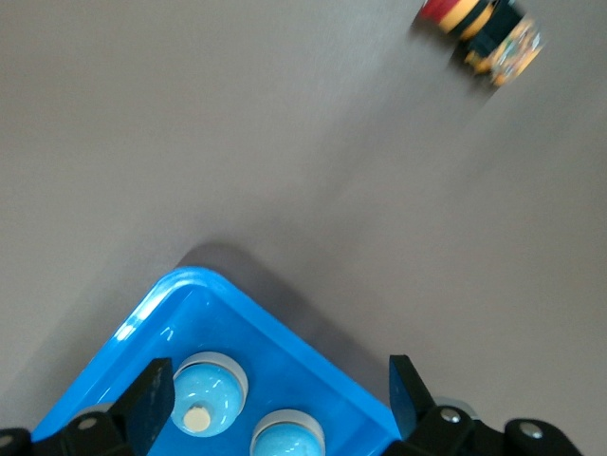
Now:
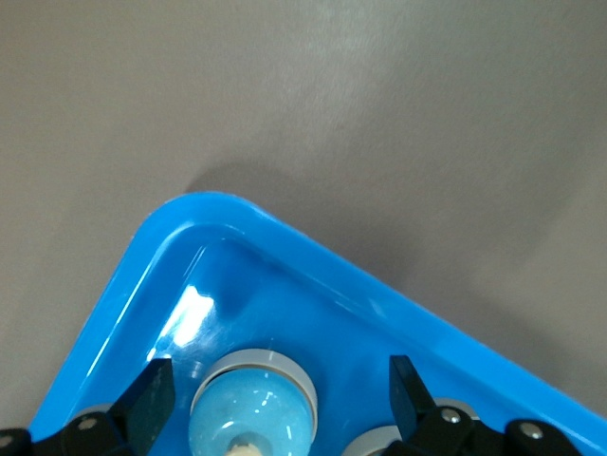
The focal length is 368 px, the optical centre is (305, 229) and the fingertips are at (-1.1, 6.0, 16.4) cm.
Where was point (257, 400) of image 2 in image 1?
[210, 383]
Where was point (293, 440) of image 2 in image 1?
[228, 409]
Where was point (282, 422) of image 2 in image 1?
[223, 397]
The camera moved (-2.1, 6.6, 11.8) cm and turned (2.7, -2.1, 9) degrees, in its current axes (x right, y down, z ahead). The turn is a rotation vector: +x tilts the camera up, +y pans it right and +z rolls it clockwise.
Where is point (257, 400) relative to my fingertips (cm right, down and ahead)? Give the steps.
In image 1: (210, 383)
Lens distortion: small
With the camera's turn undone = (210, 383) rotated by (-2.7, 2.1, -9) degrees = (249, 415)
Parallax in y = 415 - 400 = 15 px
Pixels from centre = 415 - 229 = 186 px
Depth = (focal length * move down - pixels from centre * move ahead) / parallax = (368 * 6.6 - 186 * 11.8) / 15 = (2428.8 - 2194.8) / 15 = 234 / 15 = 15.6 cm
Right of the camera = (x - centre x) * depth / focal length = (257 - 305) * 15.6 / 368 = -2.0 cm
Down from the camera = (y - centre y) * depth / focal length = (400 - 229) * 15.6 / 368 = 7.2 cm
Offset = (right, down, depth) - fingertips = (-2.0, 7.2, 15.6) - (-1.1, 6.0, 16.4) = (-0.9, 1.2, -0.8) cm
Between the fingers? maybe
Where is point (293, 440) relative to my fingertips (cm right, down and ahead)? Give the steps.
In image 1: (228, 409)
Lens distortion: small
With the camera's turn undone = (228, 409) rotated by (-2.7, 2.1, -9) degrees = (271, 439)
Parallax in x = 271 - 293 = -22 px
Pixels from centre = 271 - 305 = -34 px
Depth = (focal length * move right - pixels from centre * move ahead) / parallax = (368 * (-2.1) - (-34) * 11.8) / (-22) = (-772.8 - (-401.2)) / (-22) = -371.6 / (-22) = 16.9 cm
Right of the camera = (x - centre x) * depth / focal length = (293 - 305) * 16.9 / 368 = -0.6 cm
Down from the camera = (y - centre y) * depth / focal length = (440 - 229) * 16.9 / 368 = 9.7 cm
Offset = (right, down, depth) - fingertips = (-0.6, 9.7, 16.9) - (-1.1, 6.0, 16.4) = (0.5, 3.7, 0.5) cm
Between the fingers? no
